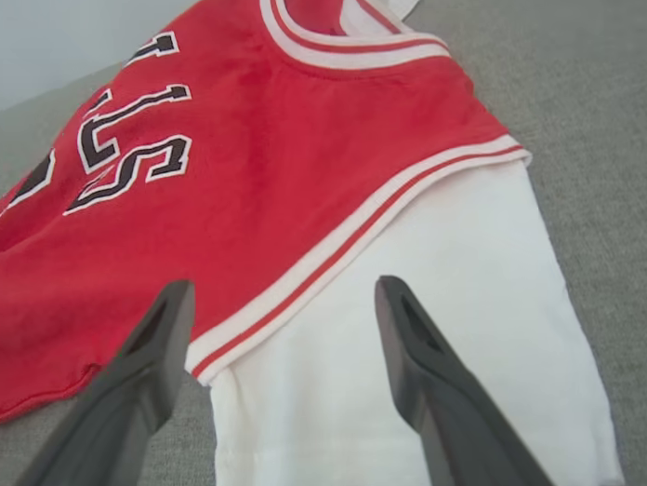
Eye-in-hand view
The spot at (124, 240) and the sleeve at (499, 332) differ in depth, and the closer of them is the sleeve at (499, 332).
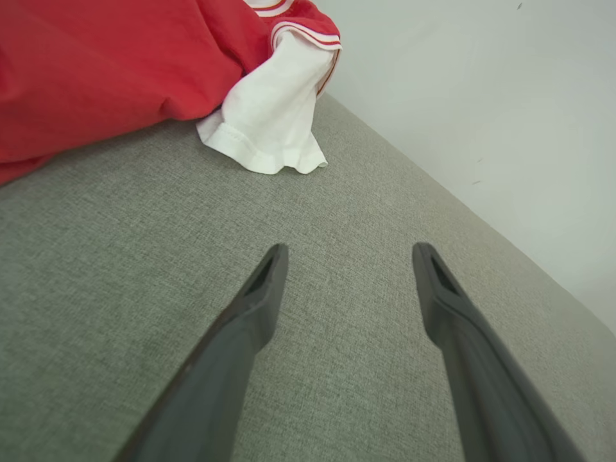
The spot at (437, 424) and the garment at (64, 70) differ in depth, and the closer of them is the garment at (64, 70).
